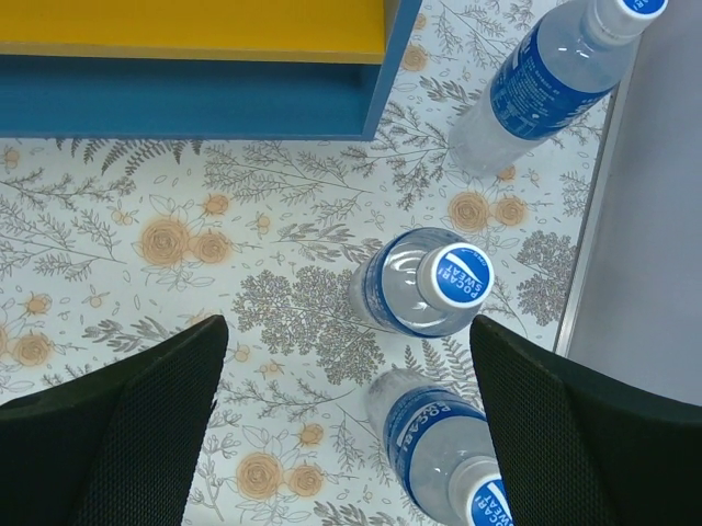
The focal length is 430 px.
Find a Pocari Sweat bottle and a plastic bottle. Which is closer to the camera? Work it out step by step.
Pocari Sweat bottle: pixel (576, 54), depth ~ 24.4 cm
Plastic bottle: pixel (425, 285), depth ~ 19.6 cm
Depths: 19.6 < 24.4
Answer: plastic bottle
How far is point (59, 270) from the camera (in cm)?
37.1
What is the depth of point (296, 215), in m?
0.393
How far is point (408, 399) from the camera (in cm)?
27.7
